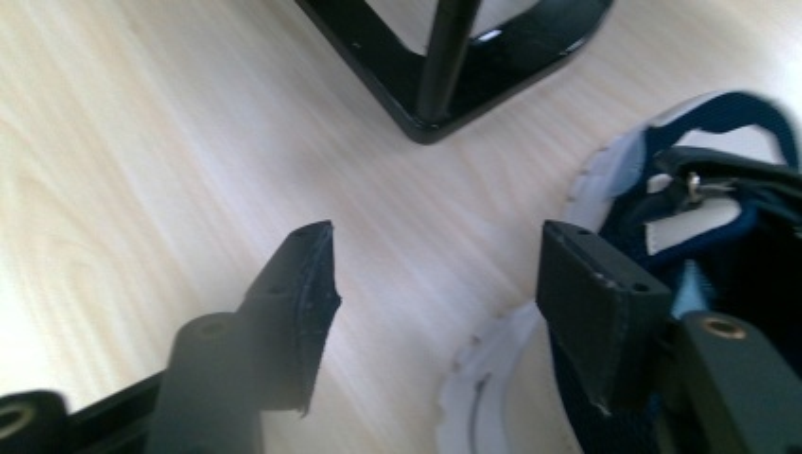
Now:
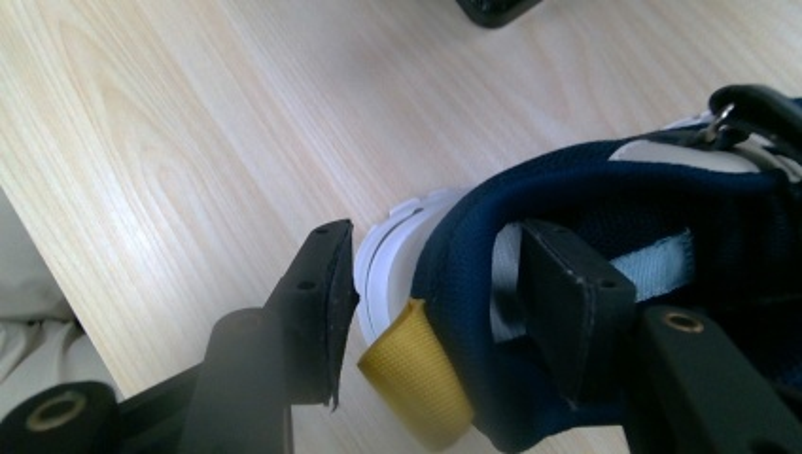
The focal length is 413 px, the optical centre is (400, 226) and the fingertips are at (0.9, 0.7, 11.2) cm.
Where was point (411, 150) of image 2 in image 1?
[354, 248]
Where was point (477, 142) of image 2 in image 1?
[419, 242]
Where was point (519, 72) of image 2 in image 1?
[452, 181]
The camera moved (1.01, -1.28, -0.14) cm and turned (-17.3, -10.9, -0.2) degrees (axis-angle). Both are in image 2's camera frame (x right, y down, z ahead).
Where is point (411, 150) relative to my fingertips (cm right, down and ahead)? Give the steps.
Match in image 1: (354, 248)
Lens distortion: small
Corrected for the turn = (354, 248) rotated by (17.3, 10.9, 0.2) degrees = (433, 121)
Shift in y = 121 - 150 = -29 px
Pixels from centre = 121 - 226 = -105 px
Depth = (focal length · move down - pixels from centre · move ahead) / shift = (413 · (-1.28) - (-105) · (-0.14)) / (-29) = (-528.64 - 14.7) / (-29) = -543.34 / (-29) = 18.7 cm
Right of the camera = (x - centre x) · depth / focal length = (411 - 400) · 18.7 / 413 = 0.5 cm
Down from the camera = (y - centre y) · depth / focal length = (150 - 226) · 18.7 / 413 = -3.4 cm
From the fingertips = (right, down, depth) - fingertips = (0.5, -3.4, 18.7) - (0.9, 0.7, 11.2) = (-0.4, -4.1, 7.5) cm
If I closed now, would that point be between the fingertips? no
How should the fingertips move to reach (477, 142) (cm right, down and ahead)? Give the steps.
Match in image 1: (419, 242)
Lens distortion: small
Corrected for the turn = (419, 242) rotated by (17.3, 10.9, 0.2) degrees = (502, 113)
Shift in y = 113 - 142 = -29 px
Pixels from centre = 113 - 226 = -113 px
Depth = (focal length · move down - pixels from centre · move ahead) / shift = (413 · (-1.28) - (-113) · (-0.14)) / (-29) = (-528.64 - 15.82) / (-29) = -544.46 / (-29) = 18.8 cm
Right of the camera = (x - centre x) · depth / focal length = (477 - 400) · 18.8 / 413 = 3.5 cm
Down from the camera = (y - centre y) · depth / focal length = (142 - 226) · 18.8 / 413 = -3.8 cm
From the fingertips = (right, down, depth) - fingertips = (3.5, -3.8, 18.8) - (0.9, 0.7, 11.2) = (2.6, -4.5, 7.6) cm
If I closed now, would that point be between the fingertips? no
